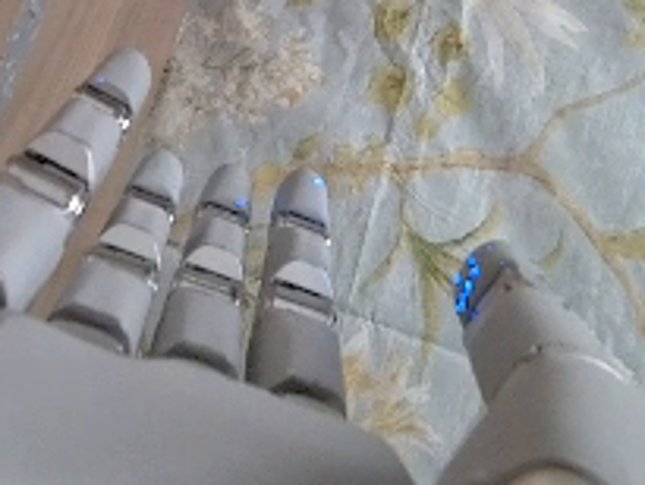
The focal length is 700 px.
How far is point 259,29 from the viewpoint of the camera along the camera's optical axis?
0.509 metres

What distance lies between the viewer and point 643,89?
519 mm

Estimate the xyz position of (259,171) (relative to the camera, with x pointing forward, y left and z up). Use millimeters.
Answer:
(488, 46, 47)

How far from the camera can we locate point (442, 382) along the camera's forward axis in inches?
19.17

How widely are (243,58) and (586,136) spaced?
24.9 cm

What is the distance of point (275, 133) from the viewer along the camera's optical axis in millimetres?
494

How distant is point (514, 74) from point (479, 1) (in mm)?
56

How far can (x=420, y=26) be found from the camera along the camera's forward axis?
0.515m

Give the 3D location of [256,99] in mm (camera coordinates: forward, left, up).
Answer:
(498, 50, 97)

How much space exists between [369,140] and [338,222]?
60 mm

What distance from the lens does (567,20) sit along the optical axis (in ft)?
1.708

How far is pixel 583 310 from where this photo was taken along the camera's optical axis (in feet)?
1.654

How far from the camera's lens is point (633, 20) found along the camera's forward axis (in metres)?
0.524

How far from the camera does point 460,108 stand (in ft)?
1.670

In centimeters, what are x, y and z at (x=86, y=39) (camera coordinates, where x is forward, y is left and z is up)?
(29.1, 10.4, 8.2)

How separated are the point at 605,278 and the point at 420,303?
0.130 metres
